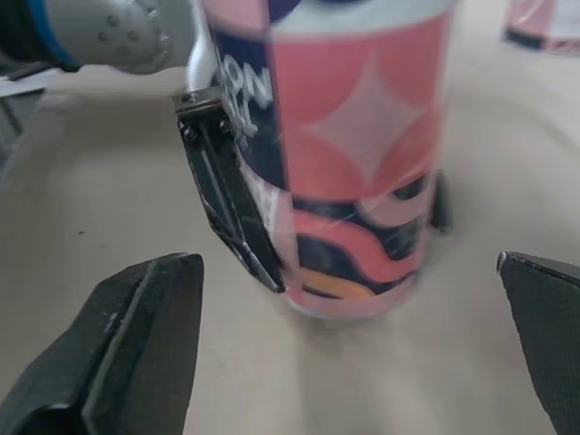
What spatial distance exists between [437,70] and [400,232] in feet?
0.148

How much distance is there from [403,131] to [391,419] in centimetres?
7.8

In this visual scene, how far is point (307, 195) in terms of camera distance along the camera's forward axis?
0.374 feet

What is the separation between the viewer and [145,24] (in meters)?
0.239

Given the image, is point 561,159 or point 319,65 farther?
point 561,159

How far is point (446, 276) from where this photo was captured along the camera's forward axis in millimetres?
156

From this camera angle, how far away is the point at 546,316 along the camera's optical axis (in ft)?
0.266

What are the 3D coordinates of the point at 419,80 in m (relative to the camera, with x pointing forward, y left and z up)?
(0.097, -0.028, 0.030)

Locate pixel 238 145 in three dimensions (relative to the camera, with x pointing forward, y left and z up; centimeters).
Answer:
(12.4, 1.4, 2.0)

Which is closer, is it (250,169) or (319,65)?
(319,65)

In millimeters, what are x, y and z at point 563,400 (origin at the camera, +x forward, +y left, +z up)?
(76, -48, -32)

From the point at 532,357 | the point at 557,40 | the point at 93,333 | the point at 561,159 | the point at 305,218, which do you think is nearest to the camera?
the point at 93,333

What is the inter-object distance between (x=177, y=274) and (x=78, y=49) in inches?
8.84

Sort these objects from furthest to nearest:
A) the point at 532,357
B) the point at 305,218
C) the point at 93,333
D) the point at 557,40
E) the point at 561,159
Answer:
the point at 557,40
the point at 561,159
the point at 305,218
the point at 532,357
the point at 93,333

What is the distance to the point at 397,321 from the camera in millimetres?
145

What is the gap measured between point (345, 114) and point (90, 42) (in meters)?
0.207

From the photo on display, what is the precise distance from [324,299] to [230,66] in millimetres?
74

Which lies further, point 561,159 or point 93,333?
point 561,159

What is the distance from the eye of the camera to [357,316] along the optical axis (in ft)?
0.476

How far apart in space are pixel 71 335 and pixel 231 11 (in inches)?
2.66

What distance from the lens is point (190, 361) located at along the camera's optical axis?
8.9 centimetres

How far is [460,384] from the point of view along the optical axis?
4.97 inches

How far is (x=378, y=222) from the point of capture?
0.119 m
